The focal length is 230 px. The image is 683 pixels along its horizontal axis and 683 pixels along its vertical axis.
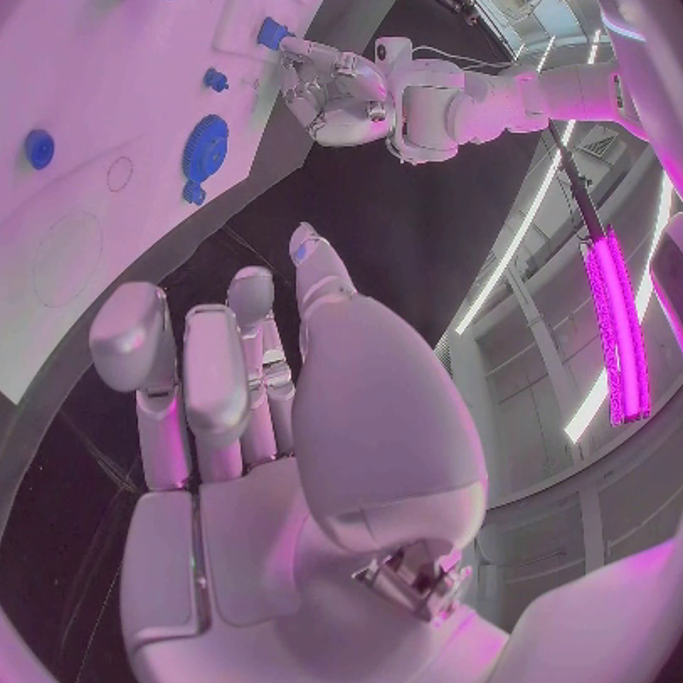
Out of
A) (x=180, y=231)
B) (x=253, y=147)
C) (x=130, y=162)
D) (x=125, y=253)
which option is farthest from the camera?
(x=253, y=147)

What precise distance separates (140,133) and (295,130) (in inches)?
16.38

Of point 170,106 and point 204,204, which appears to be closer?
point 170,106

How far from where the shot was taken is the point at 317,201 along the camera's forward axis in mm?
916

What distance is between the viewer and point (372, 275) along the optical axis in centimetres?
112.9

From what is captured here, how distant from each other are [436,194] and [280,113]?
92.5cm

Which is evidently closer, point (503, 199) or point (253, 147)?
point (253, 147)

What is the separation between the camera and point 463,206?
1007 mm

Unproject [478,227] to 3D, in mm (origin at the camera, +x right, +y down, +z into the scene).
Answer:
(768, -482, 1068)

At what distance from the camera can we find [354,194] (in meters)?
0.937

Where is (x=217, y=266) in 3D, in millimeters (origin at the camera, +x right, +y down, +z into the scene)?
(-442, -213, 716)

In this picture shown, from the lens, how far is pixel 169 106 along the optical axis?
0.330ft

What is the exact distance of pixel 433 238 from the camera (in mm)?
1073

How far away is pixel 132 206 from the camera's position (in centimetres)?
12.3

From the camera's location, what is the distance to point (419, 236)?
3.490 ft

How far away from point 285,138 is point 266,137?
0.360 ft

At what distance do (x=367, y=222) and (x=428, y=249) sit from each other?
349mm

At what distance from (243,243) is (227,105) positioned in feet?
2.283

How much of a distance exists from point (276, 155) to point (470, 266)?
45.81 inches

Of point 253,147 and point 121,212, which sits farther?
point 253,147

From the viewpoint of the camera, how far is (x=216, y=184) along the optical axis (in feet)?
0.821

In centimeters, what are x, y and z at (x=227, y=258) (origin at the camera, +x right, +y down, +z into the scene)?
(-41.8, -24.5, 74.4)

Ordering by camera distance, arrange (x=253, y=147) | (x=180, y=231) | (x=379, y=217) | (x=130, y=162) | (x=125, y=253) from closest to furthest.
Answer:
(x=130, y=162)
(x=125, y=253)
(x=180, y=231)
(x=253, y=147)
(x=379, y=217)
